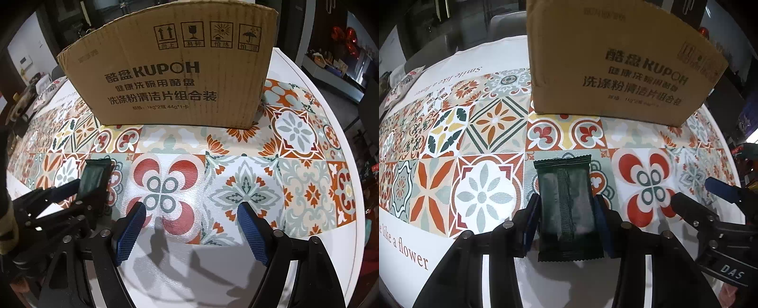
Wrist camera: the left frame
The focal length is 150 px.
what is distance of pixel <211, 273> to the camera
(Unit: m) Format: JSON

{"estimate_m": 0.111}

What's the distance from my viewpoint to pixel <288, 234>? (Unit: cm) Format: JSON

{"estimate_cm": 11.7}

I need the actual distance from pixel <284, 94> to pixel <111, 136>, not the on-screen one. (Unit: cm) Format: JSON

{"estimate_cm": 31.4}

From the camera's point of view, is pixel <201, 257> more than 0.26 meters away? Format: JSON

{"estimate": false}

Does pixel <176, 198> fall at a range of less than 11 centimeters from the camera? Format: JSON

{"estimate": false}

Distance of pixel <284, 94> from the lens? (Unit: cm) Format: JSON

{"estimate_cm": 21.2}

